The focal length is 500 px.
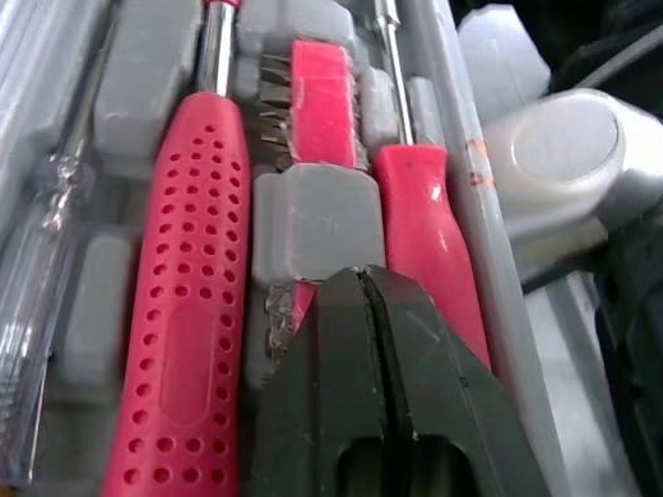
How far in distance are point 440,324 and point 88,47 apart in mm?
106

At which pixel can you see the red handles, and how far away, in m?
(191, 312), 0.091 m

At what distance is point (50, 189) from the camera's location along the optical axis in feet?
0.326

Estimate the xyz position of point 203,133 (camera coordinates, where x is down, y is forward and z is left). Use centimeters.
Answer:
(-2.6, 11.1, 2.9)

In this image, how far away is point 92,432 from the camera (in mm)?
85

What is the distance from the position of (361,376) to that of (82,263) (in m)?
0.063

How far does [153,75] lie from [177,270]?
2.11 inches

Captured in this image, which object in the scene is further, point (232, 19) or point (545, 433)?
point (232, 19)

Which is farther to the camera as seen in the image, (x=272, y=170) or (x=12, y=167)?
(x=272, y=170)

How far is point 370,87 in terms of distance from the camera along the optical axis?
0.447 feet

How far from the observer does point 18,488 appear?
0.251 feet

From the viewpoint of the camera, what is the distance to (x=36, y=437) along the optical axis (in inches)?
3.16

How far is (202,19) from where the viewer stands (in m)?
0.135

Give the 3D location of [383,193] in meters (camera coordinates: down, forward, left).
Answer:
(-0.013, 0.120, -0.012)

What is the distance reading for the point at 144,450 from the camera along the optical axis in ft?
0.259

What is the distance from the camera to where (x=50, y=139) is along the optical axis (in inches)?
4.07

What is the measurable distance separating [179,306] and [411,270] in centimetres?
4.8
